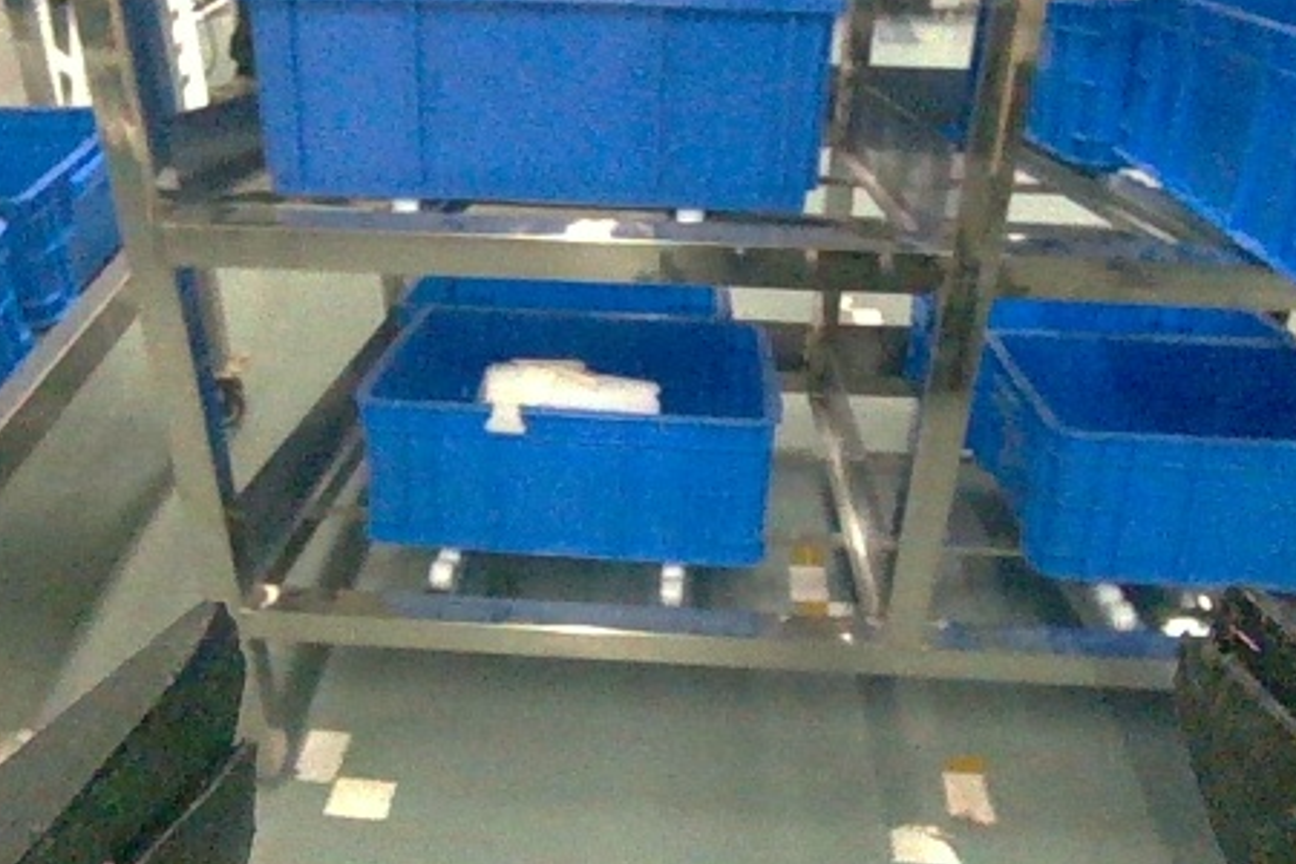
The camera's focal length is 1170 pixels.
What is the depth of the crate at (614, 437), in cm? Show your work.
Real size: about 40.1 cm
Endpoints: (365, 425), (771, 446)
Size in pixels = sqrt((771 - 365)^2 + (446 - 425)^2) = 407 px
Depth = focal length * real size / size in pixels = 1170 * 40.1 / 407 = 115.3 cm
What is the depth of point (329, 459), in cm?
143.6
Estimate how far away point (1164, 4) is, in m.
1.039
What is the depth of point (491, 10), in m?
0.891
